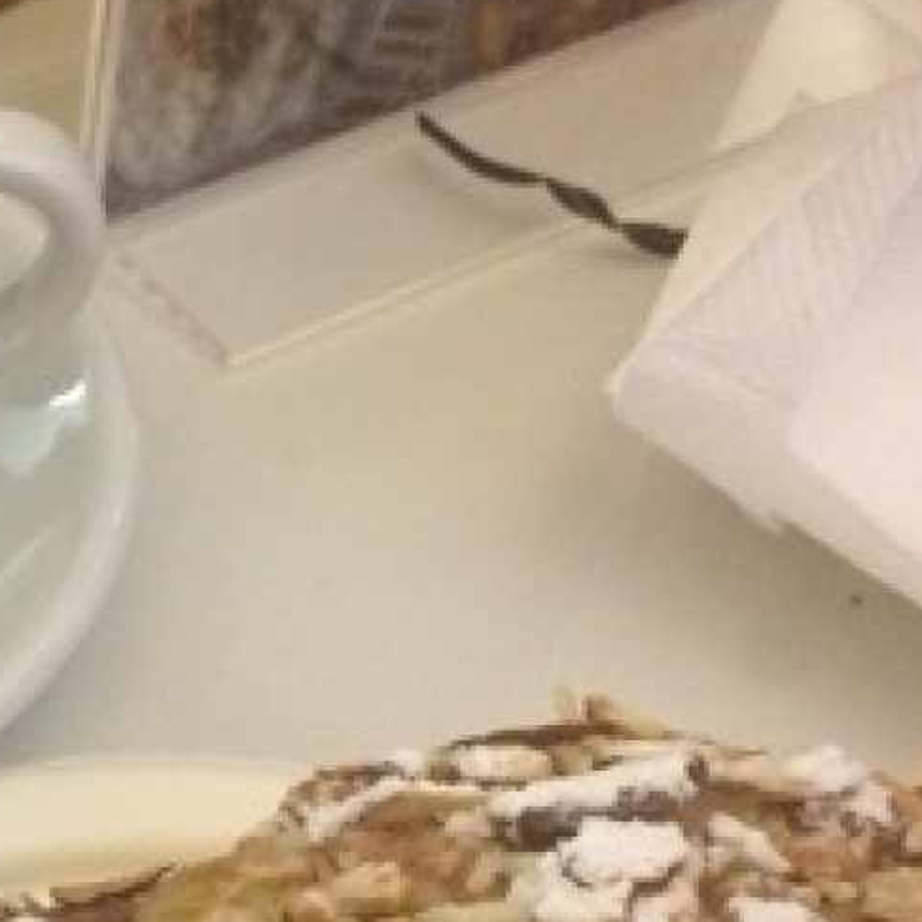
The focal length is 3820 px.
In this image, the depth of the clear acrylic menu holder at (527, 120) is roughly 20.6 inches.
